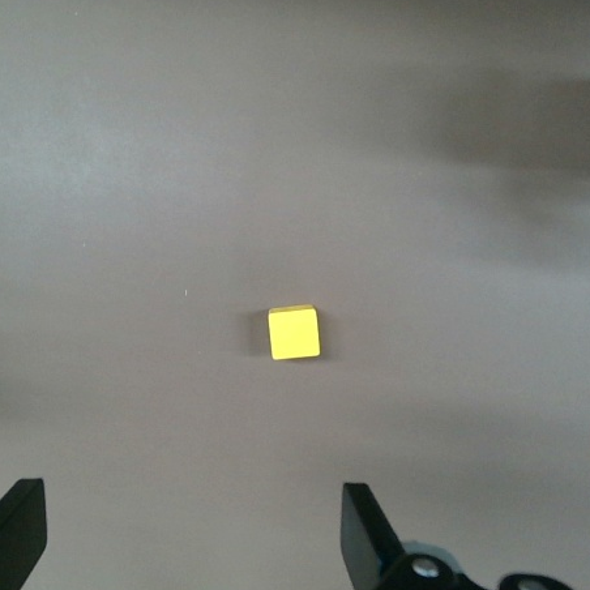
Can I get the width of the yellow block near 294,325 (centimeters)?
Around 4.8cm across.

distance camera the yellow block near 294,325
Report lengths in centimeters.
About 52.3cm from the camera.

